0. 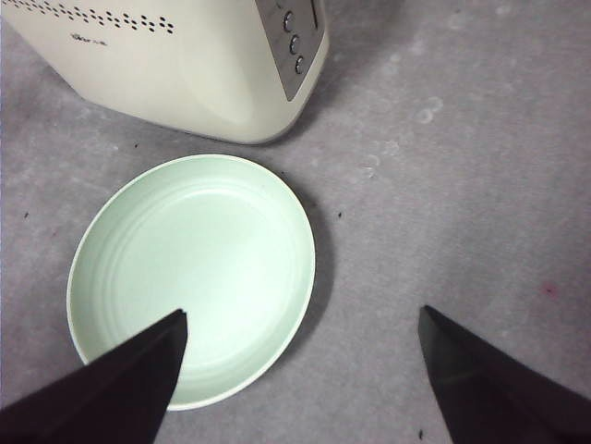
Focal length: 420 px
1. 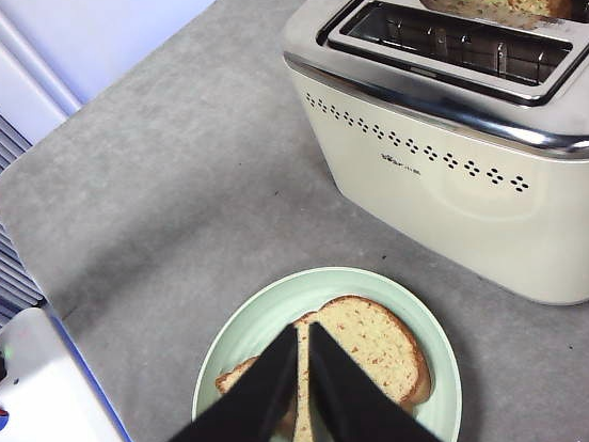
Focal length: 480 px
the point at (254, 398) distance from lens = 8.4 cm
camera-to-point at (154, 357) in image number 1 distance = 44.7 cm
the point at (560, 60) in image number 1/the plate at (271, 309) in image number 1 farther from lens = the plate at (271, 309) in image number 1
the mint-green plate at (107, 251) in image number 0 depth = 35.5 cm
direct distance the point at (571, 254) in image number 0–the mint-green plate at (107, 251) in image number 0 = 36.2 cm
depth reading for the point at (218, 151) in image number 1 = 59.1 cm
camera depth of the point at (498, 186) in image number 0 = 33.1 cm
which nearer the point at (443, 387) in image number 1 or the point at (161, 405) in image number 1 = the point at (443, 387) in image number 1
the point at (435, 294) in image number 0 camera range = 30.7 cm
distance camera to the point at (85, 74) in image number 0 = 36.2 cm
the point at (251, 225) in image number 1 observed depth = 50.2 cm
